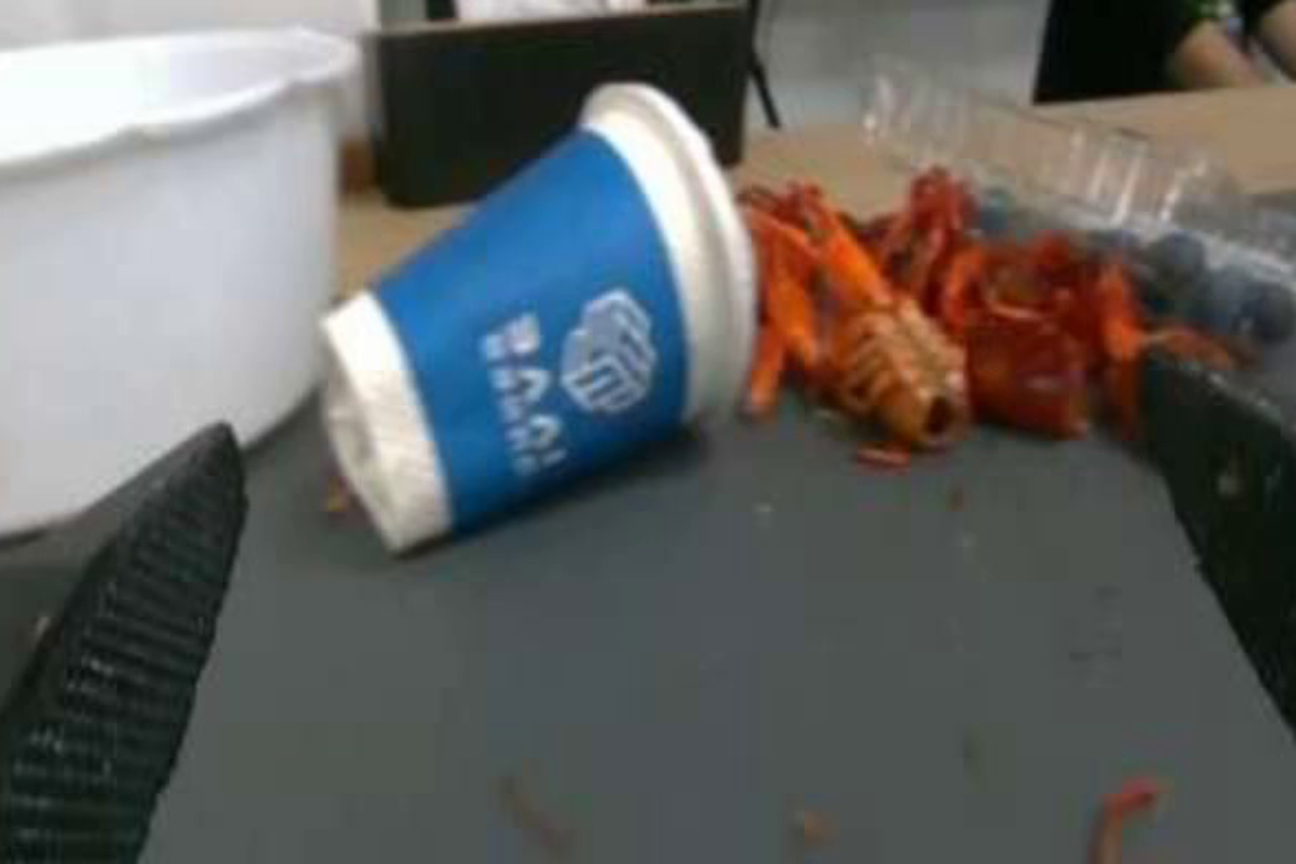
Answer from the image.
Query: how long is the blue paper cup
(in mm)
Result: My estimate is 134 mm.
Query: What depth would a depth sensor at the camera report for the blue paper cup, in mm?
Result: The depth is 314 mm.
